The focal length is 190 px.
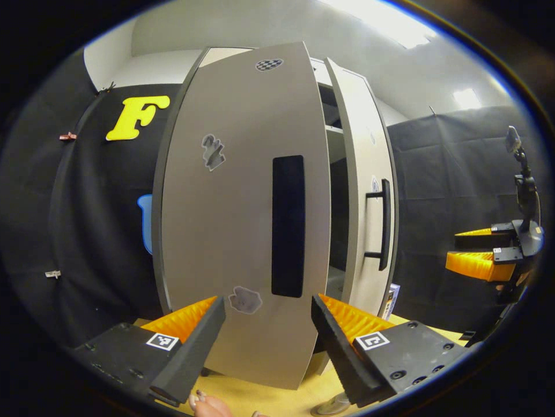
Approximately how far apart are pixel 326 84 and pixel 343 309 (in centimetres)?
55.9

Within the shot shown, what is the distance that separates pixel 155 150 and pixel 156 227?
23.64 inches

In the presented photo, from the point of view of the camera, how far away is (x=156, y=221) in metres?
0.282

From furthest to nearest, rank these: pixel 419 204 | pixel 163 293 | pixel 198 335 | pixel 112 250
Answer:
pixel 419 204
pixel 112 250
pixel 163 293
pixel 198 335

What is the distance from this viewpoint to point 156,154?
66.3cm

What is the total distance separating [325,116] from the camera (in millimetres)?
599

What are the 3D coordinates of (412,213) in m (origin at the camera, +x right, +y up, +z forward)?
(0.959, -0.034, 1.059)

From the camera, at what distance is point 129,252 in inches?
22.94

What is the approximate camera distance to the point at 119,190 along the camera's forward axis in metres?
0.577

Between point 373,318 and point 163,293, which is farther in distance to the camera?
point 163,293

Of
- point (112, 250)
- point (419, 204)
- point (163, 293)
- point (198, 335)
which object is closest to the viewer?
point (198, 335)

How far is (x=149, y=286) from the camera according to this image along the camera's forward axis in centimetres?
60.6

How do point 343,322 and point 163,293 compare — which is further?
point 163,293

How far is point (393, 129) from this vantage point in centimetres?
120.1

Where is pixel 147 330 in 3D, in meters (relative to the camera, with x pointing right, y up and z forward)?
(-0.071, -0.077, 0.060)

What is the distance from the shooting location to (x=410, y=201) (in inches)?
42.55

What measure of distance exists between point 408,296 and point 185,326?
1.431 meters

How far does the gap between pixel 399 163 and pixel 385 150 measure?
3.541 feet

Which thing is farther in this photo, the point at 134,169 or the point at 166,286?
the point at 134,169

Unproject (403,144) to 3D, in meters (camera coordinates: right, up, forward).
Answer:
(1.000, 0.573, 1.135)

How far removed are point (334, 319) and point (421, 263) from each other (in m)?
1.293

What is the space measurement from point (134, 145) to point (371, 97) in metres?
0.959

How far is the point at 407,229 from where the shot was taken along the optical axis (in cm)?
107.5
